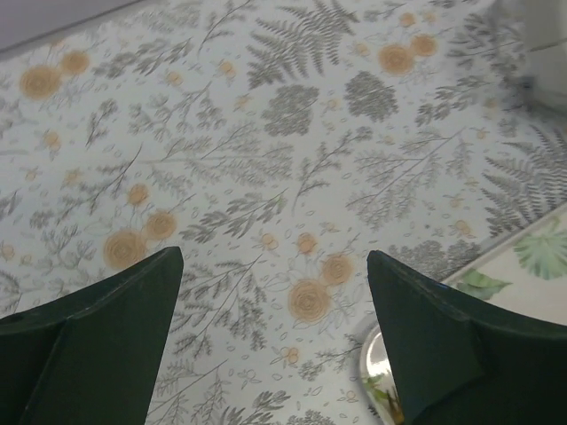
The distance between the lens and the spot at pixel (419, 346) is ten centimetres.
Looking at the spot at pixel (379, 15) and the spot at pixel (199, 145), the one further back is the spot at pixel (379, 15).
The z-distance from the camera to the spot at pixel (245, 217) is thirty-five centimetres.
The spot at pixel (248, 88) is at a depth of thirty-eight centimetres.
The spot at pixel (311, 360) is at a depth of thirty-two centimetres.
In the real scene, the spot at pixel (346, 78) and the spot at pixel (245, 217) are separated by nineteen centimetres, point to point.
